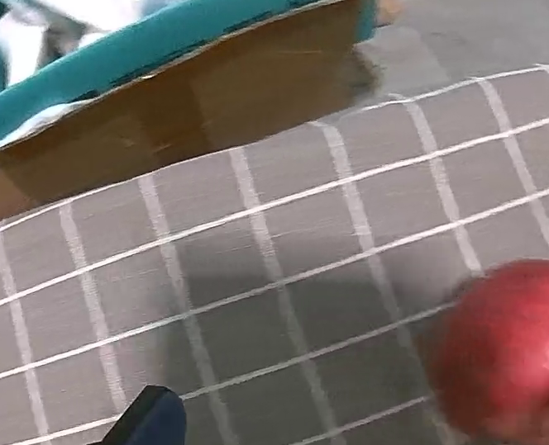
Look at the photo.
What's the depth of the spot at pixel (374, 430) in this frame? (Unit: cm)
18.6 centimetres or so.

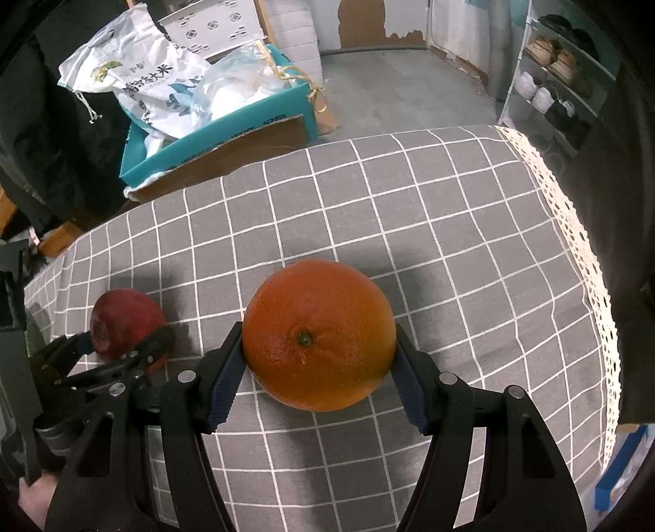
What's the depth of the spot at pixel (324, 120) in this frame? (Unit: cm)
42.1 centimetres or so.

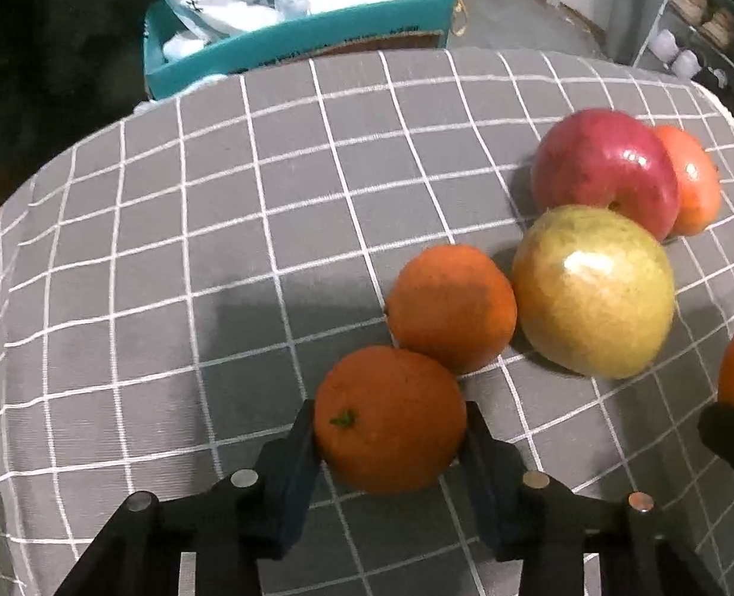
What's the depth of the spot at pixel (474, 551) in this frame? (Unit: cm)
11.1 centimetres or so.

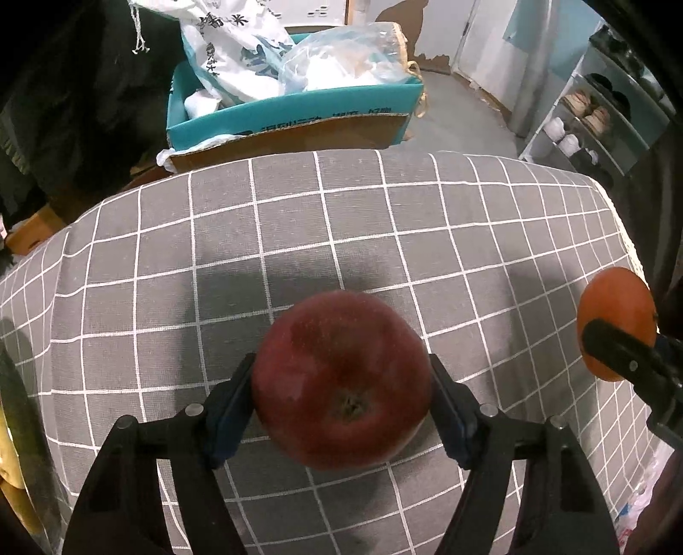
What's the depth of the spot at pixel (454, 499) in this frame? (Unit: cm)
10.7 centimetres or so.

